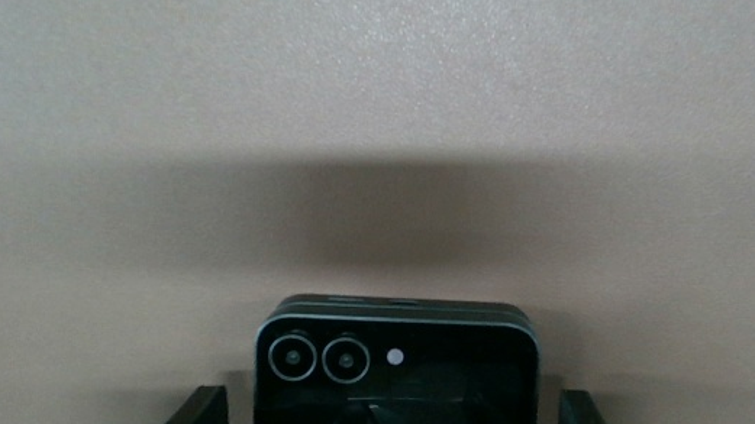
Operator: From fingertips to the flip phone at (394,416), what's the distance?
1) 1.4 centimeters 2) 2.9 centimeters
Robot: 2
